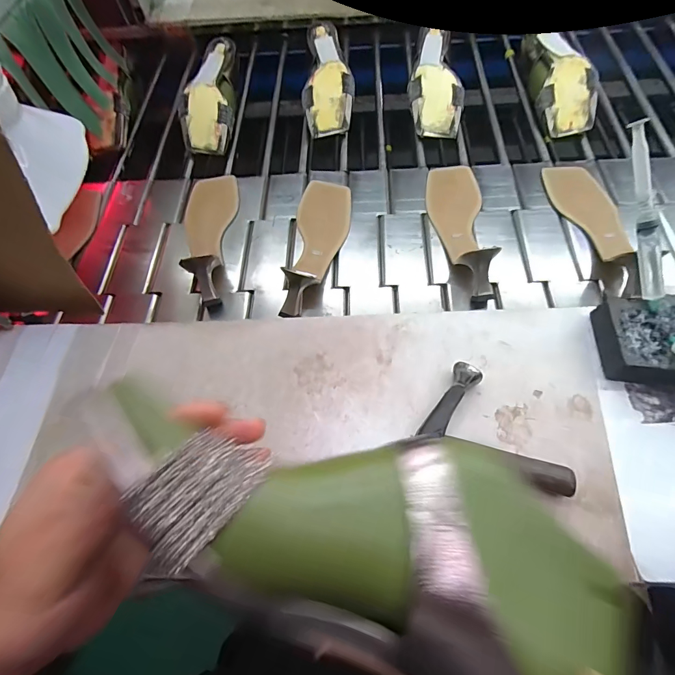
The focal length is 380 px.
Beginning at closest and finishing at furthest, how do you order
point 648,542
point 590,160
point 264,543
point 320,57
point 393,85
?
point 264,543, point 648,542, point 590,160, point 320,57, point 393,85

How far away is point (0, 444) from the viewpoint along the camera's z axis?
393mm

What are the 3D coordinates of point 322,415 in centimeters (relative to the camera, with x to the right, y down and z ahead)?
(-1.5, 7.7, 37.3)

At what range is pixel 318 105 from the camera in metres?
0.62

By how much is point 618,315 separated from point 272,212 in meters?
0.46

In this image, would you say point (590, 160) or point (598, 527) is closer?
point (598, 527)

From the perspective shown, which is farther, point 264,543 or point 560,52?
point 560,52

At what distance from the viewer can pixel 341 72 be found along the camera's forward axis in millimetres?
623

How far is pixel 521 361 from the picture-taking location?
38.4cm

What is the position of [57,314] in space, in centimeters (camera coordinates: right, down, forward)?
(-37.7, -3.1, 50.8)

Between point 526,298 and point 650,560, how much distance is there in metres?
0.29

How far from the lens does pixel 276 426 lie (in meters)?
0.37

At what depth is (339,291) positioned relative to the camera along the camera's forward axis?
0.50 metres

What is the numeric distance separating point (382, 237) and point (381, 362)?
22.2cm

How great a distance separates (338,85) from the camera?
2.035 feet

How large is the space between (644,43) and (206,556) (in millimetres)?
1103

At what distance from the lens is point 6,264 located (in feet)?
1.40

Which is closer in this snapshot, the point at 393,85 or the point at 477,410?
the point at 477,410

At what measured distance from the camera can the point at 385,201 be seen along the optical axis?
565mm

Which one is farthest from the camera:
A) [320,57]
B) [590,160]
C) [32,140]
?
[320,57]

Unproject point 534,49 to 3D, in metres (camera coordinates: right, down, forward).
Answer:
(0.338, -0.492, 0.645)

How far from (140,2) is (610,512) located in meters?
1.09

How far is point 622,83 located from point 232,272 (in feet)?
2.59
